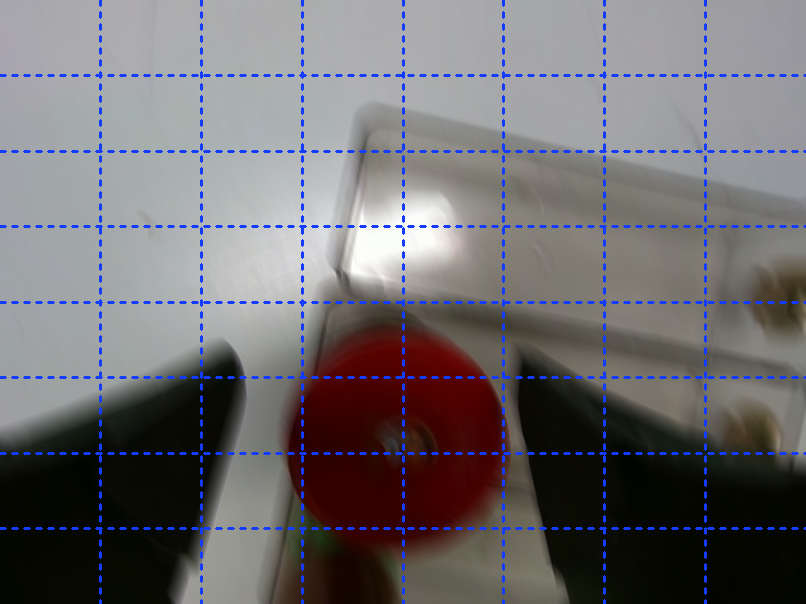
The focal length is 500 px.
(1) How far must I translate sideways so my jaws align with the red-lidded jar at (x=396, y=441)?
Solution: 0.006 m right
